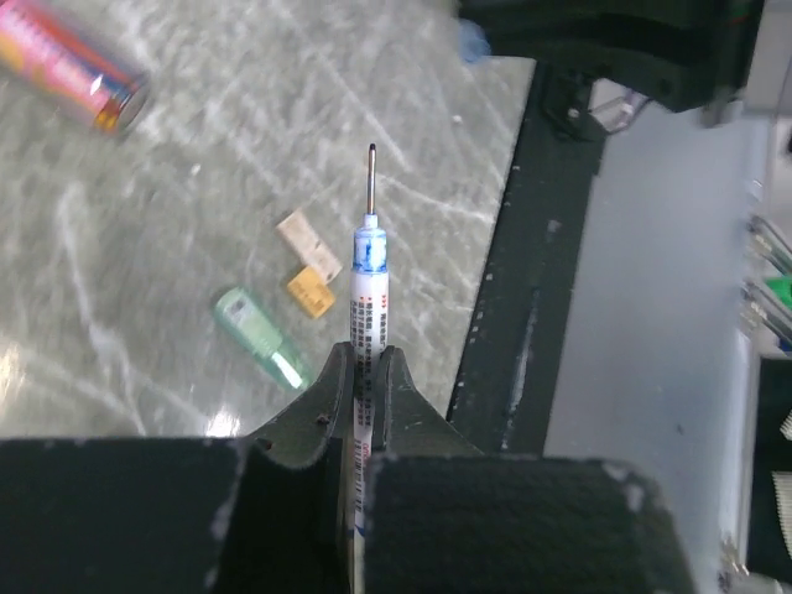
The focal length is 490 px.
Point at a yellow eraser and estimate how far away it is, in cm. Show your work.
Location: (306, 287)
Edge pixels: (297, 276), (327, 309)
Apparent span = sqrt((327 - 297)^2 + (309 - 276)^2) = 45 px
Physical span ≈ 3.2 cm
Depth = focal length * physical span / apparent span = 490 * 3.2 / 45 = 34.8 cm
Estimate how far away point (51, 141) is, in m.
0.276
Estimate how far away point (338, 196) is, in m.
0.376
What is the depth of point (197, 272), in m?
0.314
